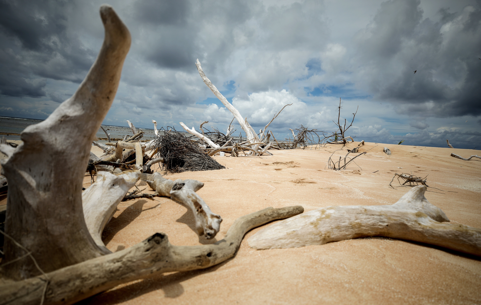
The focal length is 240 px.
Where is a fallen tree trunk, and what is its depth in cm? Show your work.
Pixel: (105, 201)
Edge pixels: (90, 235), (122, 172)
Span in the image = sqrt((122 - 90)**2 + (235 - 172)**2) = 71 px
Real span ~ 51.4 cm
Distance = focal length * real span / span in the image = 240 * 51.4 / 71 = 173.7 cm
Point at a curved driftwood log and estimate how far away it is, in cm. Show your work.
Pixel: (187, 199)
Edge pixels: (143, 173), (219, 228)
Span in the image = sqrt((219 - 143)**2 + (228 - 173)**2) = 94 px
Real span ~ 70.4 cm
Distance = focal length * real span / span in the image = 240 * 70.4 / 94 = 179.7 cm
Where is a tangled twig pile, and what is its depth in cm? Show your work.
Pixel: (182, 153)
Edge pixels: (154, 140), (224, 168)
Span in the image = sqrt((224 - 154)**2 + (168 - 140)**2) = 75 px
Real span ~ 123.0 cm
Distance = focal length * real span / span in the image = 240 * 123.0 / 75 = 393.6 cm
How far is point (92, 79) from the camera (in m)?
1.20
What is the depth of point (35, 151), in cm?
118.7
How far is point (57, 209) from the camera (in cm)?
122.6
